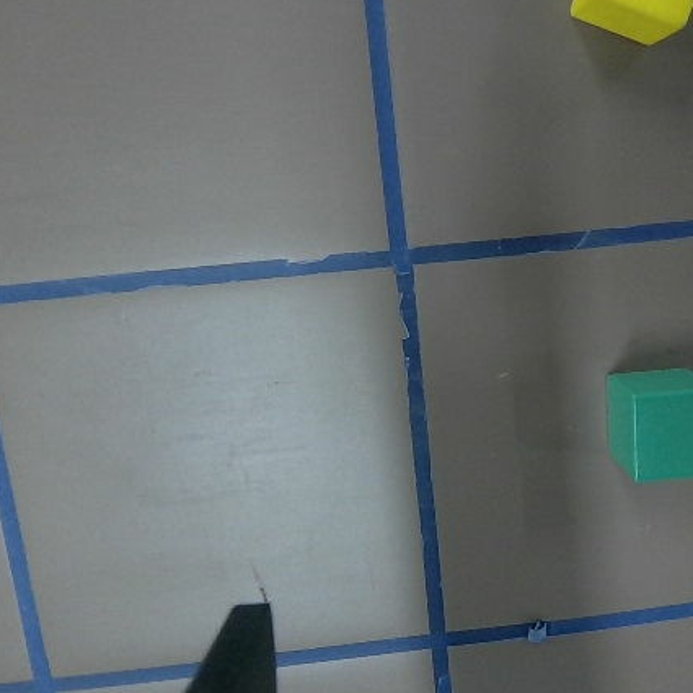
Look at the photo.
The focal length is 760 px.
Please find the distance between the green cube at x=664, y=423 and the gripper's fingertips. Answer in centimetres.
26.2 centimetres
